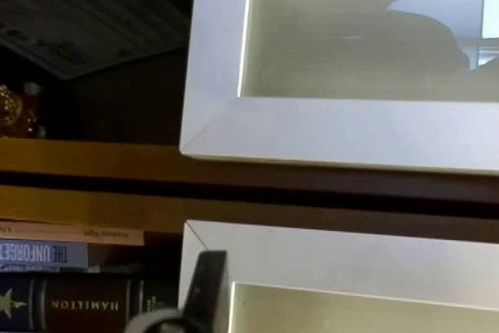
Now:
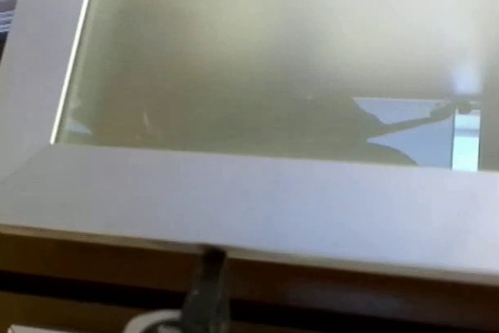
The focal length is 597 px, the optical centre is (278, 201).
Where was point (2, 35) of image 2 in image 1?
out of view
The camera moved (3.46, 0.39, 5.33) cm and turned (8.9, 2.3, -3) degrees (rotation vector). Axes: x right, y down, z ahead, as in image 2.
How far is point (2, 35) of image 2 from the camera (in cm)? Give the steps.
Same point in image 1: out of view, so can't triangulate
Depth: about 45.2 cm
